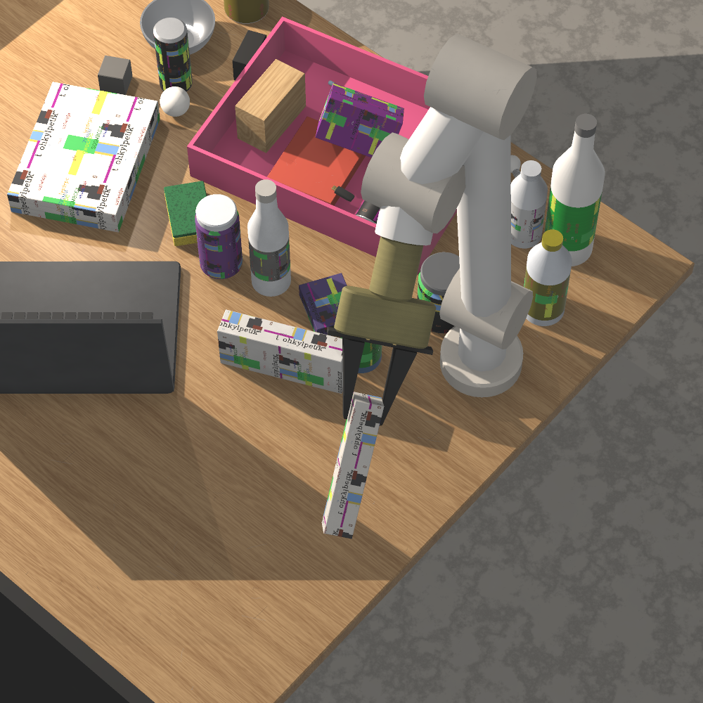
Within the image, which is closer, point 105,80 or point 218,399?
point 218,399

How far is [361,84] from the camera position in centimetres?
331.2

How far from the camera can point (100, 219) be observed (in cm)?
313.9

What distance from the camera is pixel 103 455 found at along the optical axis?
2.946 meters

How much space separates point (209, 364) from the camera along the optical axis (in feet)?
9.936

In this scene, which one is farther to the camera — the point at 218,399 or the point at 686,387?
the point at 686,387

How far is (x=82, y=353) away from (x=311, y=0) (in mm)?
1911

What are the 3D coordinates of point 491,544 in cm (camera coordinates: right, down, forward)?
(26.3, 36.4, 386.4)

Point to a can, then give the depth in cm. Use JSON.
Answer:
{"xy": [172, 53], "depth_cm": 321.5}

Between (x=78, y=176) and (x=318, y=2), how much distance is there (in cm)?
156.5

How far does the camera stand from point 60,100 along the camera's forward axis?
324.1cm

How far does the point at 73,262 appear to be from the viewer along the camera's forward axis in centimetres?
311.3

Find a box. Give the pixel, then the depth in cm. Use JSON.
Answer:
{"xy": [352, 465], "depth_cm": 258.0}

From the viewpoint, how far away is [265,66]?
10.828 feet

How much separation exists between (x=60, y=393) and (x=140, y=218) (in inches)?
13.09

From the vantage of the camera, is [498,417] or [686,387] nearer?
[498,417]

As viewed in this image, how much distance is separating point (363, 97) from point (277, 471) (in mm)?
629

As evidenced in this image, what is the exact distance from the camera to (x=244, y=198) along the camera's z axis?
3189mm

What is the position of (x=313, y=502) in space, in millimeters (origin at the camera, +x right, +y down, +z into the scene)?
(-54, 214, 2904)
